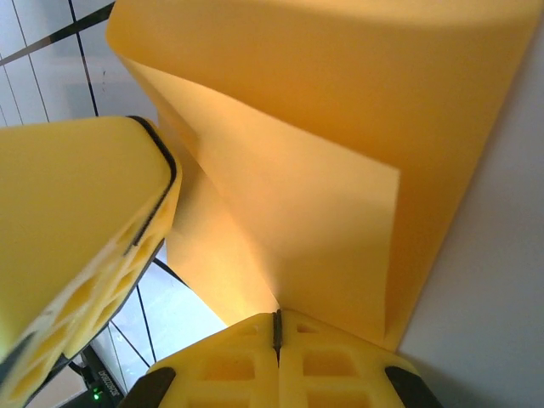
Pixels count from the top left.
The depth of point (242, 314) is 11 cm.
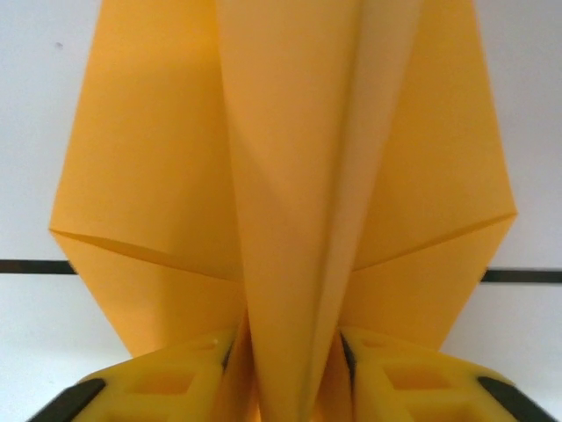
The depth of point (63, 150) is 9 cm.
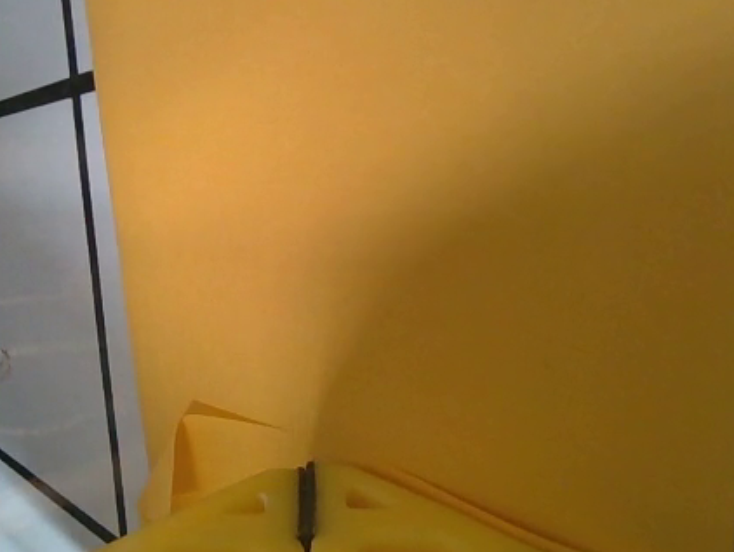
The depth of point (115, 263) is 13 cm.
